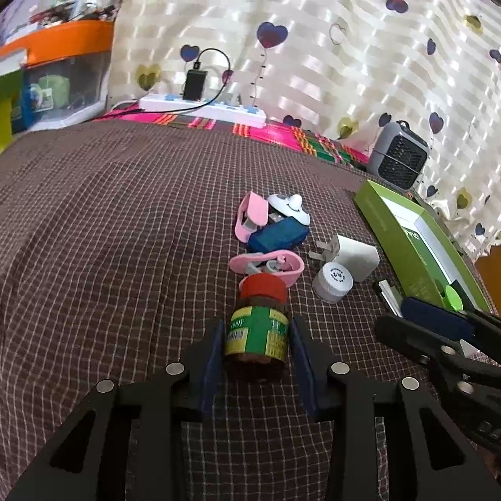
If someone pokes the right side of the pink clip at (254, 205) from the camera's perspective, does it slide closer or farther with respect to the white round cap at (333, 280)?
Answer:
farther
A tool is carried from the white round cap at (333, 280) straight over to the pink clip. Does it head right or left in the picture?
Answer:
left
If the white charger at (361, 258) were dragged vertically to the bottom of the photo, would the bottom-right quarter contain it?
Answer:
yes
